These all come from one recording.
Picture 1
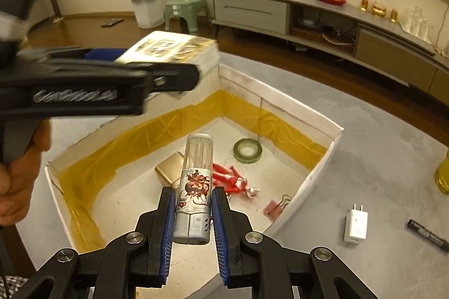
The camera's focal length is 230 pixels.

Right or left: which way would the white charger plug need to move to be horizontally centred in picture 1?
left
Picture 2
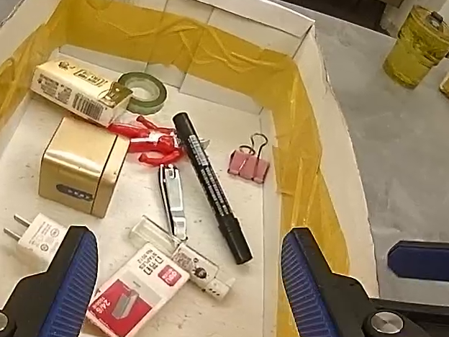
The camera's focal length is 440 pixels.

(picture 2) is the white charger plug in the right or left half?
left
